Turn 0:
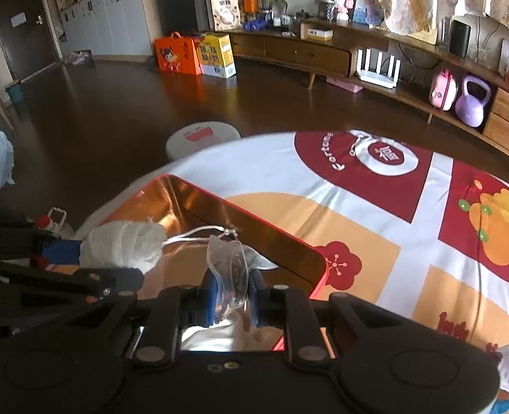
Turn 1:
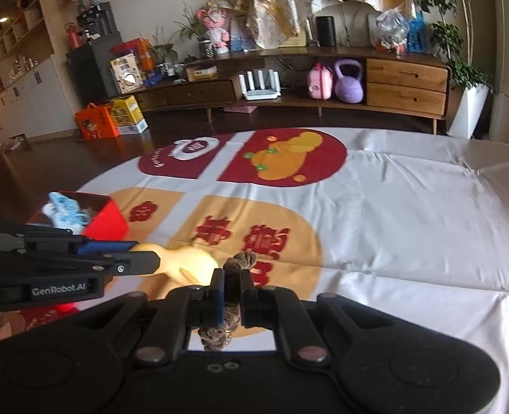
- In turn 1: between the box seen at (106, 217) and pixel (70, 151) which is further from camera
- pixel (70, 151)
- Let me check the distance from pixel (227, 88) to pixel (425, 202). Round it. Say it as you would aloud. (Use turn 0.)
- one hundred sixty-eight centimetres
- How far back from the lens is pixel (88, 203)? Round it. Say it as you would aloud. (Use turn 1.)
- forty-one centimetres
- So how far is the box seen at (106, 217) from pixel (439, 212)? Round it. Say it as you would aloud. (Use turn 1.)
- forty-nine centimetres
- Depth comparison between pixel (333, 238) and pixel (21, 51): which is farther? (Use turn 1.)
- pixel (21, 51)
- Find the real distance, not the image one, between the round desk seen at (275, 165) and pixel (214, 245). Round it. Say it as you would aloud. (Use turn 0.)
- twenty-four centimetres
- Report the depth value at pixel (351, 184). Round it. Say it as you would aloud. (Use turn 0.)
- thirty-three centimetres
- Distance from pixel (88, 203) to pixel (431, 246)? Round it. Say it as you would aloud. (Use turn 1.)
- fifty-three centimetres
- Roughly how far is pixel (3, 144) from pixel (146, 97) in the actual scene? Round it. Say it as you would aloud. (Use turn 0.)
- one hundred forty-four centimetres
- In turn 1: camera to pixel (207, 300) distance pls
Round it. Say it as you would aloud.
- ten centimetres
